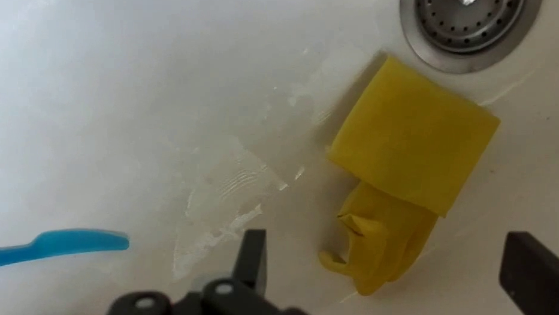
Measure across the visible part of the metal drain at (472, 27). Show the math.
Real span: about 10.1 cm
Edge pixels: (402, 27), (530, 27)
Apparent span = 530 - 402 = 128 px
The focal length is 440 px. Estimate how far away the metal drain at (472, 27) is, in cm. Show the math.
Depth = focal length * real span / apparent span = 440 * 10.1 / 128 = 34.7 cm
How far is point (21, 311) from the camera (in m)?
0.409
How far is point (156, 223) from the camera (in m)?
0.386
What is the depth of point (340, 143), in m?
0.336
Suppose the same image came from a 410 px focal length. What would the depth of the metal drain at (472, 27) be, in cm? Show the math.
Depth = focal length * real span / apparent span = 410 * 10.1 / 128 = 32.4 cm
